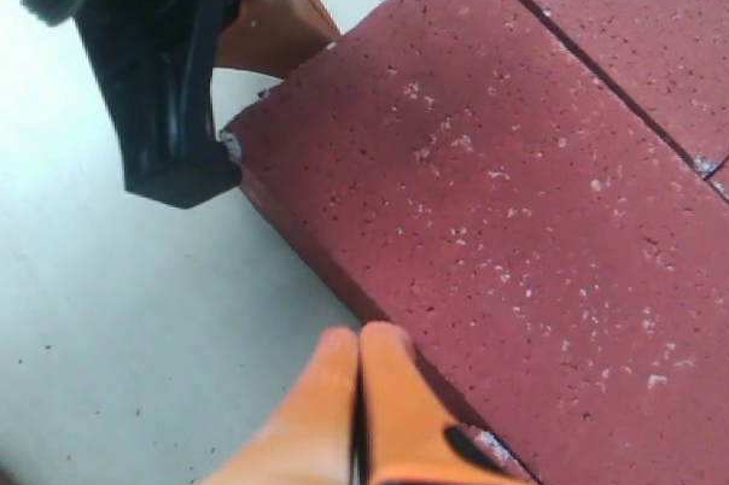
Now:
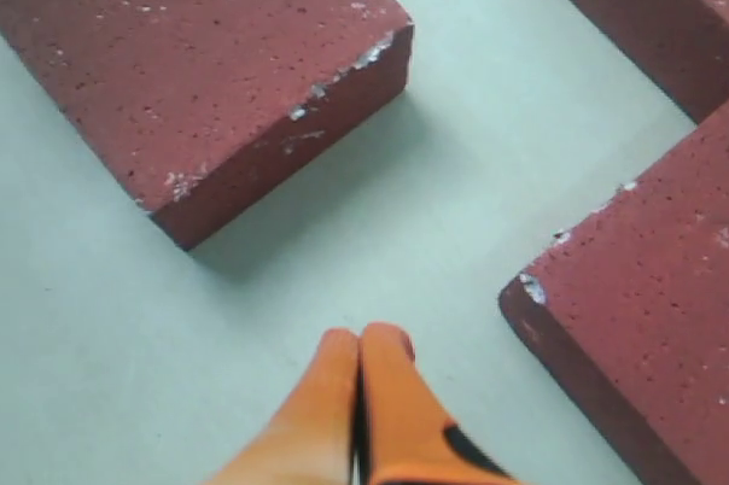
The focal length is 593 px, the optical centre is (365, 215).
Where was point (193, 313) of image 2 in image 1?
out of view
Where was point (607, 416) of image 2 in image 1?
[323, 269]
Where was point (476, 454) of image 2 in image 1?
on the gripper
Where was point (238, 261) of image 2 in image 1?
out of view
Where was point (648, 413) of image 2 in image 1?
[336, 250]
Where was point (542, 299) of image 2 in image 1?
[240, 155]
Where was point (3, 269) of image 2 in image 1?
out of view
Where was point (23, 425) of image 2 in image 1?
out of view
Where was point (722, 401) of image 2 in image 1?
[405, 234]
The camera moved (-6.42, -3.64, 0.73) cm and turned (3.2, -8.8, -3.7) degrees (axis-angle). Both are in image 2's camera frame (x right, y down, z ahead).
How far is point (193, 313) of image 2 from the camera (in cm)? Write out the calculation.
In image 1: out of view, so can't triangulate
Estimated depth ≈ 22.9 cm
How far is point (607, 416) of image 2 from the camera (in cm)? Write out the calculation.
In image 1: (323, 269)
Lens distortion: small
Without the rotation = (323, 269) rotated by (-3.2, 8.8, 3.7) degrees = (410, 303)
Disparity in x = 410 - 607 = -197 px
Pixels from centre = 410 - 365 = 45 px
Depth = (focal length * move right - pixels from centre * move ahead) / disparity = (593 * (-6.42) - 45 * 0.73) / (-197) = (-3807.06 - 32.85) / (-197) = -3839.91 / (-197) = 19.5 cm
